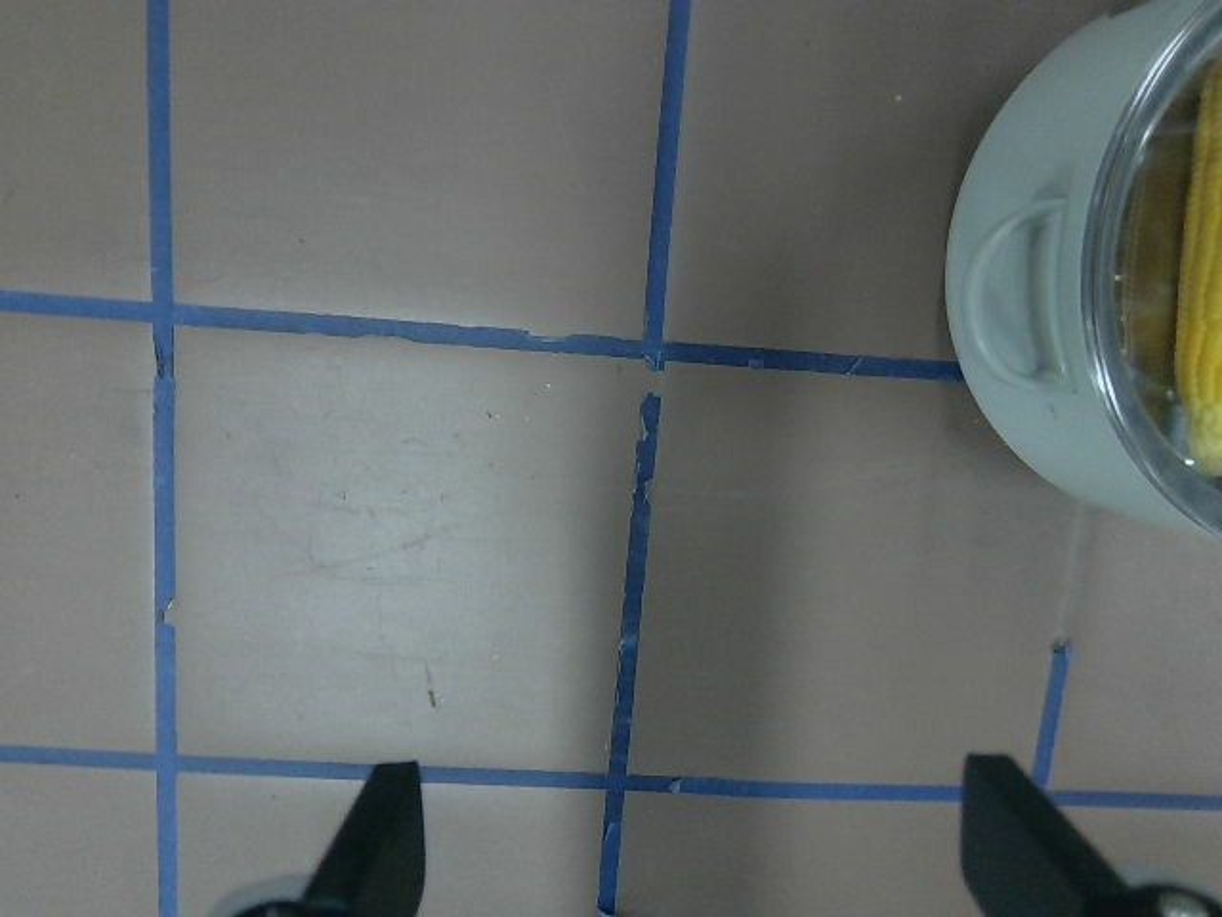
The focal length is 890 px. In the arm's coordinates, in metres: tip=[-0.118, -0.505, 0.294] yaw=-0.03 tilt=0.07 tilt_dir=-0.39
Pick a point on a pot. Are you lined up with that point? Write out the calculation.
Pot: at (1032, 363)
Where the gripper would land: (606, 494)
Offset right in the picture ≈ 0.162 m
Offset up in the picture ≈ 0.067 m
Picture right, in the arm's axes = (cos(yaw), sin(yaw)) = (cos(-0.03), sin(-0.03)) = (1.000, -0.030)
Picture up, in the arm's axes = (-sin(yaw), cos(yaw)) = (0.030, 1.000)
Move = offset right × picture right + offset up × picture up = 0.162 × (1.000, -0.030) + 0.067 × (0.030, 1.000) = (0.164, 0.062) m
New position = tip + move = (-0.118, -0.505) + (0.164, 0.062) = (0.046, -0.443) m
Length of the move = √(0.164² + 0.062²) = 0.175 m
Lined up (within 0.02 m)? 0.175 ≥ 0.02, so no
